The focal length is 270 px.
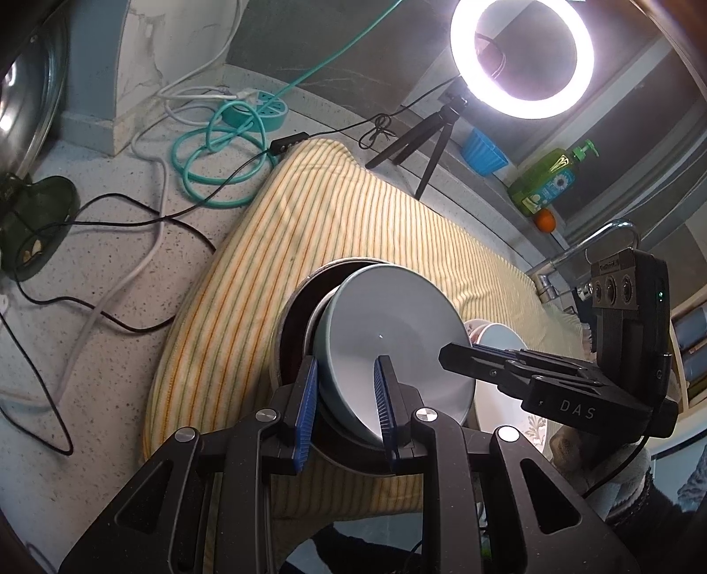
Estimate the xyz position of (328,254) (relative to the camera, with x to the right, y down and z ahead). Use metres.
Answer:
(-0.021, -0.038, 0.267)

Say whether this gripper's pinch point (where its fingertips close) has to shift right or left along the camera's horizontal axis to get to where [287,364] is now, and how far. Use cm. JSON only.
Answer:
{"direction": "left", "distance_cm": 3.1}

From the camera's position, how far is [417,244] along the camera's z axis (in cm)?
34.8

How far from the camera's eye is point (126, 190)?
213mm

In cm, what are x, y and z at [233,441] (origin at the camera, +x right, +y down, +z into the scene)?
(-3.3, 4.2, 6.4)

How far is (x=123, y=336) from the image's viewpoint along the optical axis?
165 millimetres

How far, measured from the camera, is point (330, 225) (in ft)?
0.94

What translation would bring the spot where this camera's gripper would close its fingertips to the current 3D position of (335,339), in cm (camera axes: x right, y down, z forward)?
(-0.7, -1.0, 1.5)

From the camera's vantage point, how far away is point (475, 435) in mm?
71

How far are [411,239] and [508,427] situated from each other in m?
0.30

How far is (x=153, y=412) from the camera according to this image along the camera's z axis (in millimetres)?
134

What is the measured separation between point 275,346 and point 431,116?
0.41 metres

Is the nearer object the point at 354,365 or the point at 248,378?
the point at 354,365

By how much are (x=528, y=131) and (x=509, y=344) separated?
1.906ft

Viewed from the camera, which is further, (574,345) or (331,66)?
(574,345)

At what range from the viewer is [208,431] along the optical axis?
151 millimetres

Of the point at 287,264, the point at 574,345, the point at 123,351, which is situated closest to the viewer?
the point at 123,351

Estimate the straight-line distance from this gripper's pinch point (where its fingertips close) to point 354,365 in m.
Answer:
0.02

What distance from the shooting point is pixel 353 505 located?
0.559ft

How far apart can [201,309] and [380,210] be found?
25.0cm

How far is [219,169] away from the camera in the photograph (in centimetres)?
28.9

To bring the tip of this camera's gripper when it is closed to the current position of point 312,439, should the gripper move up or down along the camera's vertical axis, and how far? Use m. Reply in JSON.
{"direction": "down", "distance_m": 0.040}

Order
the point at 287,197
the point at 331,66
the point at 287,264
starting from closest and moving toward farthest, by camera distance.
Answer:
1. the point at 287,264
2. the point at 287,197
3. the point at 331,66

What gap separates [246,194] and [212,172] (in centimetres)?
5.8

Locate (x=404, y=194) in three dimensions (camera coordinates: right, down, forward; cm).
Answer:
(8.7, -15.4, 40.1)

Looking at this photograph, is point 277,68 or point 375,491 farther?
point 277,68

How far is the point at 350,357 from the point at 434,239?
0.28 metres
